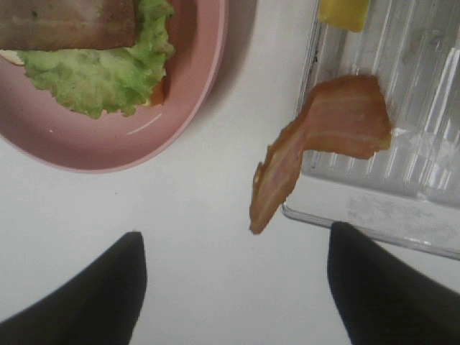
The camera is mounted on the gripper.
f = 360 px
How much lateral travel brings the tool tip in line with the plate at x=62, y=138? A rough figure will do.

It comes to 12cm left.

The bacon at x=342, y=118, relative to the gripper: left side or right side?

That's right.

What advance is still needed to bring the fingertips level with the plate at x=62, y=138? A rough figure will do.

That'd be 15cm.

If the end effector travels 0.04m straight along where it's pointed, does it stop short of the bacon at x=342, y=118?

yes

